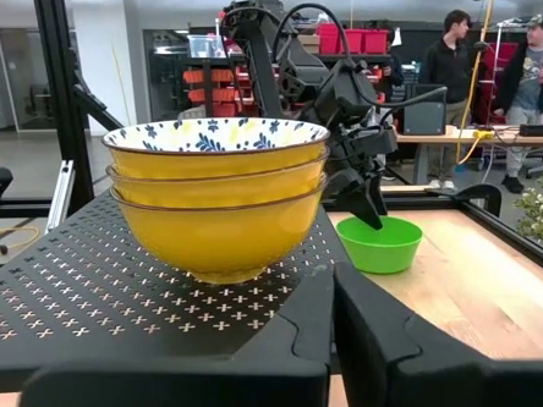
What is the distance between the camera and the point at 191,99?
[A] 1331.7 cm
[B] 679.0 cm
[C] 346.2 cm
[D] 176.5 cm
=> C
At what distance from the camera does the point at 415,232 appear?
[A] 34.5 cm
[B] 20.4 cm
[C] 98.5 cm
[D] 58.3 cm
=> D
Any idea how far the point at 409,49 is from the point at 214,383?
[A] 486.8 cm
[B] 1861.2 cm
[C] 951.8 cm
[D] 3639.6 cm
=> A
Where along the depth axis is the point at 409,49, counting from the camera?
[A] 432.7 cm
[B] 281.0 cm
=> A
